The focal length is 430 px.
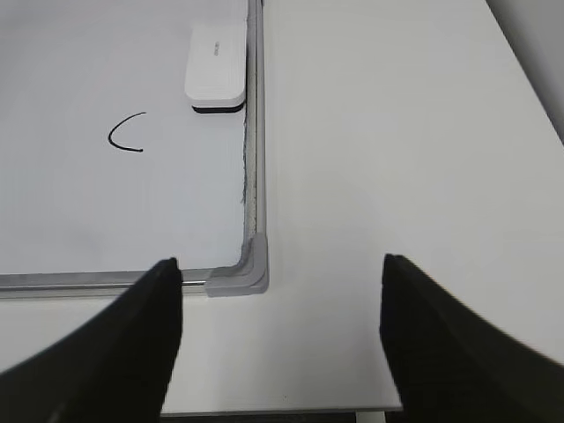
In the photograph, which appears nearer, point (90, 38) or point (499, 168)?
point (499, 168)

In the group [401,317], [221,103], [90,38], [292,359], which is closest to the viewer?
[401,317]

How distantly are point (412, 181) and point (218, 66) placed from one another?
24.3cm

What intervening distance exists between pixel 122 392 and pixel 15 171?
0.432 m

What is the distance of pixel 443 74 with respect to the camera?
508 millimetres

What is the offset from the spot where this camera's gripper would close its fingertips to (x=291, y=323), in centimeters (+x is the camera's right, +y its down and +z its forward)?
(0.7, 7.7, 22.3)

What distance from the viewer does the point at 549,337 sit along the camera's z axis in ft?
1.077

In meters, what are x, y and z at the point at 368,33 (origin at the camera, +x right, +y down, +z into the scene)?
(0.109, -0.207, 0.558)

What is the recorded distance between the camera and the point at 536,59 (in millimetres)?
527

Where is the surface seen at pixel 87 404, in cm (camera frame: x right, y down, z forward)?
(-2.9, 3.1, 6.4)

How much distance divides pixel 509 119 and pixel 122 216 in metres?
0.405

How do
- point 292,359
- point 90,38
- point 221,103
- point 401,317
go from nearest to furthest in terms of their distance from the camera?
point 401,317, point 292,359, point 221,103, point 90,38

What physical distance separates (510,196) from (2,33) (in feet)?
2.102

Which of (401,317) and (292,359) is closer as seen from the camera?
(401,317)

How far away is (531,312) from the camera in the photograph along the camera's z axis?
0.340 m

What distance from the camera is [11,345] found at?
1.126ft

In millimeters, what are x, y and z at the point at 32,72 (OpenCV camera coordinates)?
(-302, -147, 523)

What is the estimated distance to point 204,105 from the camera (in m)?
0.458

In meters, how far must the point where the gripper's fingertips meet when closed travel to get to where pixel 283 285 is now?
0.247

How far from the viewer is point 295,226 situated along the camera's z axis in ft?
1.299

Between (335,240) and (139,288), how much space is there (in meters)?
0.299

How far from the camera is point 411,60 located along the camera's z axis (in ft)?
1.722

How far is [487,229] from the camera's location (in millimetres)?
386

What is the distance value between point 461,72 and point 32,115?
1.602 ft

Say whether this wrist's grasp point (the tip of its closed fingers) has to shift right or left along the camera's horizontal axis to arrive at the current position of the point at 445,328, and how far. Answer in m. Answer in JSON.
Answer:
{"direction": "right", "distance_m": 0.032}

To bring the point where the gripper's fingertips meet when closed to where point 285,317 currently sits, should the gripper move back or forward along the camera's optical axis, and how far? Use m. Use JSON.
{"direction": "forward", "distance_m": 0.226}

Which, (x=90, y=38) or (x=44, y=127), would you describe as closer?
(x=44, y=127)
